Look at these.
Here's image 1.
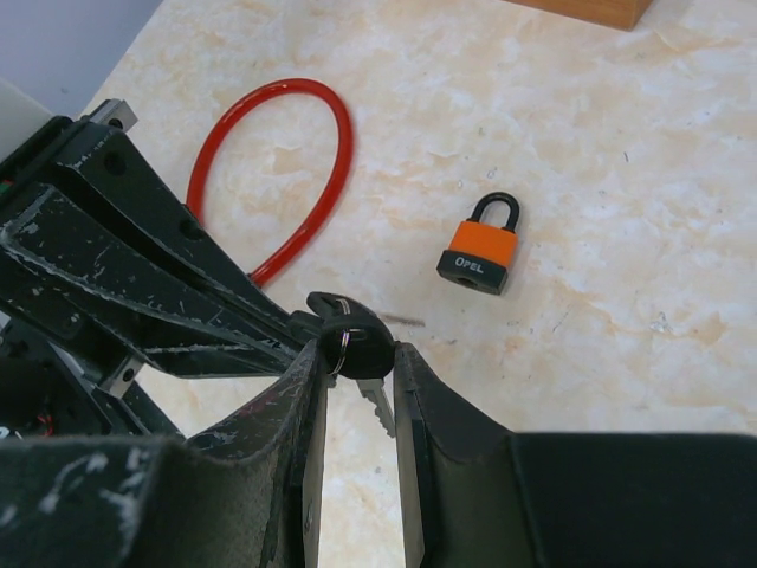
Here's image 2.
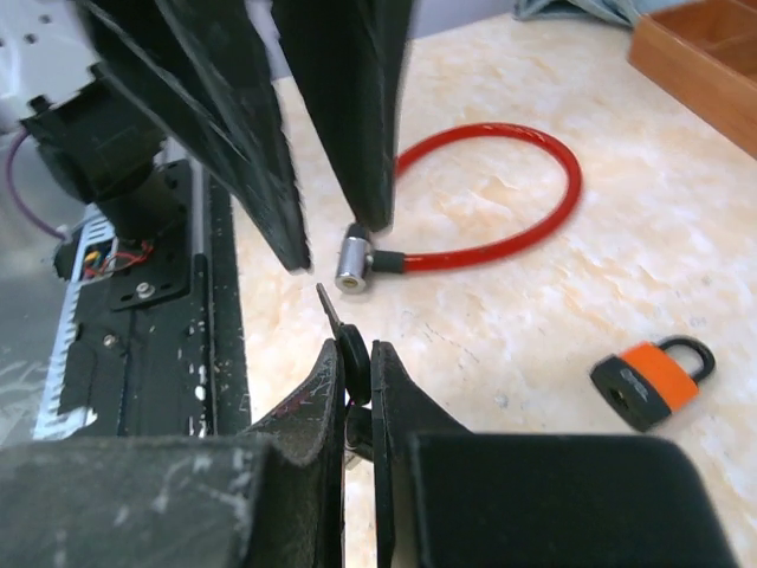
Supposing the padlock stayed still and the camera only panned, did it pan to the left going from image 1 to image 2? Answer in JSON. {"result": "yes"}
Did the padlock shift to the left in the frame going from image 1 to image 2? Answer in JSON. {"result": "no"}
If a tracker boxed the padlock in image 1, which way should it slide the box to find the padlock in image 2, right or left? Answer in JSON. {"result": "right"}
